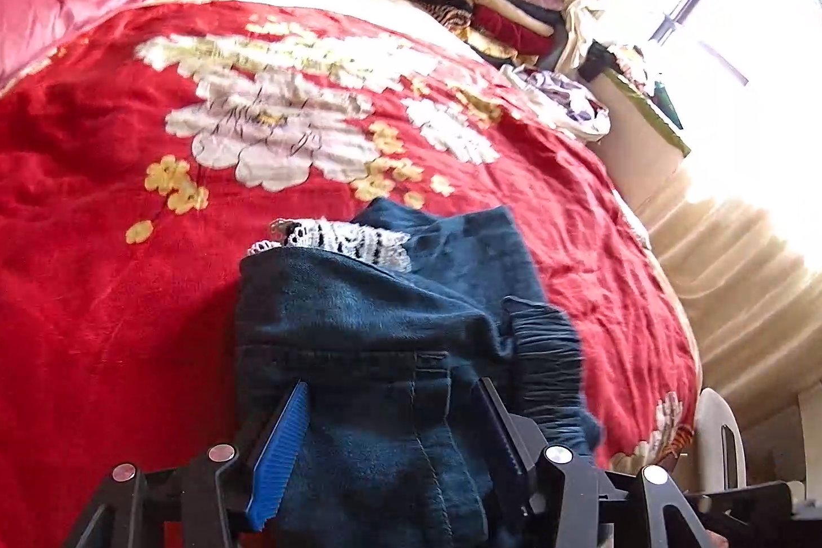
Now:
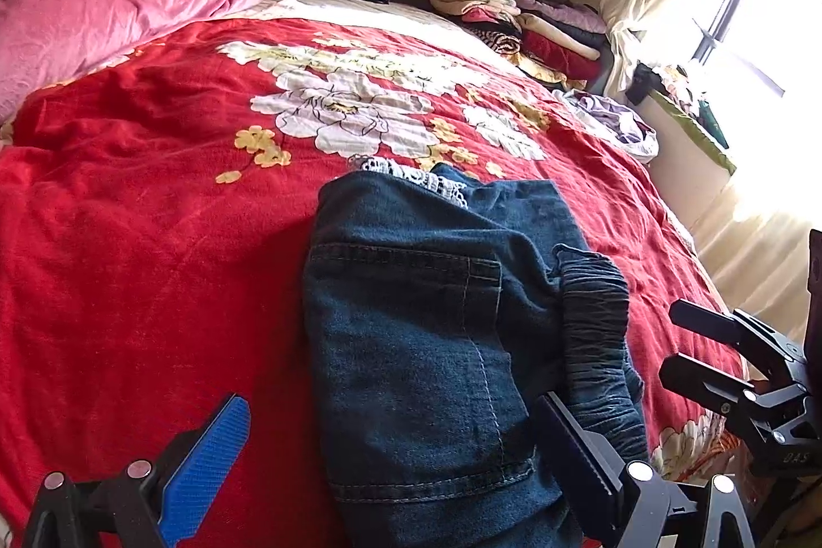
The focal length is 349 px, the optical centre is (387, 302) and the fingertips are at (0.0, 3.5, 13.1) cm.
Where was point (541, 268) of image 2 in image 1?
[493, 339]
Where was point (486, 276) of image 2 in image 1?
[433, 368]
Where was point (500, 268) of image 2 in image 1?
[449, 358]
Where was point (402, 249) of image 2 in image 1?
[341, 353]
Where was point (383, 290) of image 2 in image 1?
[324, 394]
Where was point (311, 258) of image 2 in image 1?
[241, 359]
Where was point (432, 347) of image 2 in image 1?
[379, 463]
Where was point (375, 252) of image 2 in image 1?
[312, 356]
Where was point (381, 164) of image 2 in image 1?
[310, 230]
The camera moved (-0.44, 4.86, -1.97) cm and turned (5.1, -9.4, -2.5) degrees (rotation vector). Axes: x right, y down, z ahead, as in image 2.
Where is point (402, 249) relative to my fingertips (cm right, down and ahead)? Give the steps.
Same point in image 1: (341, 353)
Lens distortion: small
With the camera's turn undone = (341, 353) rotated by (-5.1, 9.4, 2.5) degrees = (395, 384)
Disparity in y = 384 − 249 = 135 px
Pixels from centre = 384 − 302 = 82 px
Depth = (focal length × move down − pixels from centre × move ahead) / disparity = (349 × 4.86 − 82 × (-1.97)) / 135 = (1696.14 − (-161.54)) / 135 = 1857.68 / 135 = 13.8 cm
Right of the camera = (x − centre x) × depth / focal length = (402 − 387) × 13.8 / 349 = 0.6 cm
Down from the camera = (y − centre y) × depth / focal length = (249 − 302) × 13.8 / 349 = -2.1 cm
Offset = (right, down, depth) − fingertips = (0.6, -2.1, 13.8) − (0.0, 3.5, 13.1) = (0.6, -5.6, 0.7) cm
Would the fingertips close on that exact spot? no
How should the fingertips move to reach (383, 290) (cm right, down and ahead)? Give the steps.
Same point in image 1: (324, 394)
Lens distortion: small
With the camera's turn undone = (324, 394) rotated by (-5.1, 9.4, 2.5) degrees = (376, 425)
Disparity in y = 425 − 290 = 135 px
Pixels from centre = 425 − 302 = 123 px
Depth = (focal length × move down − pixels from centre × move ahead) / disparity = (349 × 4.86 − 123 × (-1.97)) / 135 = (1696.14 − (-242.31)) / 135 = 1938.45 / 135 = 14.4 cm
Right of the camera = (x − centre x) × depth / focal length = (383 − 387) × 14.4 / 349 = -0.2 cm
Down from the camera = (y − centre y) × depth / focal length = (290 − 302) × 14.4 / 349 = -0.5 cm
Offset = (right, down, depth) − fingertips = (-0.2, -0.5, 14.4) − (0.0, 3.5, 13.1) = (-0.2, -4.0, 1.3) cm
Would the fingertips close on that exact spot? no
